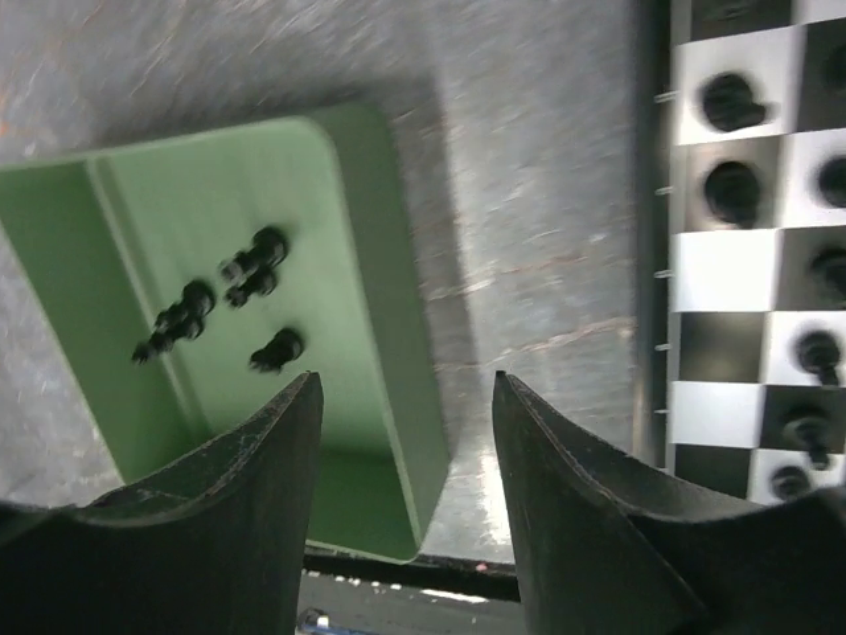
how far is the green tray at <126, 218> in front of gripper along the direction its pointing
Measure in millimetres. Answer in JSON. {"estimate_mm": 161}
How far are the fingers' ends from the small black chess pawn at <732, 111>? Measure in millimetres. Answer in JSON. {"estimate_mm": 138}
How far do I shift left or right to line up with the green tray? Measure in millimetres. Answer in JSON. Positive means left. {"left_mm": 155}
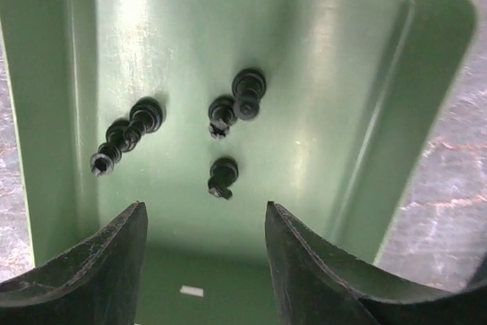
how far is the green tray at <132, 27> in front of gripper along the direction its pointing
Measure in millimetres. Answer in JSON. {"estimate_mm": 109}
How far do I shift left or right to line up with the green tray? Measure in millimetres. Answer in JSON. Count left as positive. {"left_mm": 39}
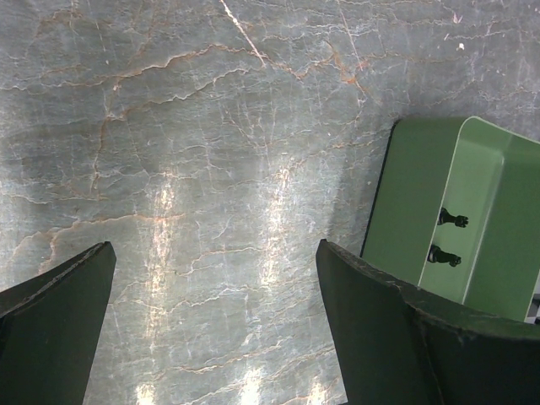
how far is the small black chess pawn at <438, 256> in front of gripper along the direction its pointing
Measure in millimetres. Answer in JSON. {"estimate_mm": 105}
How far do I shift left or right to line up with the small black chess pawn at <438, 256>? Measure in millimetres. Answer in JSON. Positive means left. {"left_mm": -218}
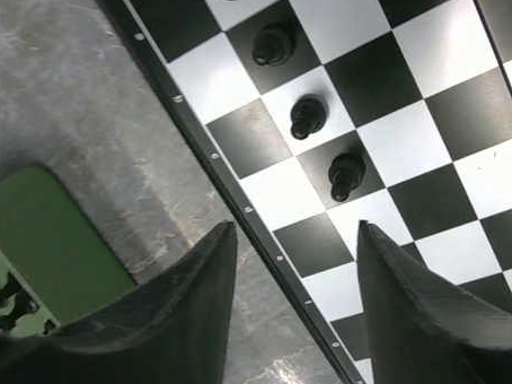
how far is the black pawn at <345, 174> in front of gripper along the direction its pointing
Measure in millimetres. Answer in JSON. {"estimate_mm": 57}
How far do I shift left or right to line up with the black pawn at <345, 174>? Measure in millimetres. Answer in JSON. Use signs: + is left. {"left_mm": -22}
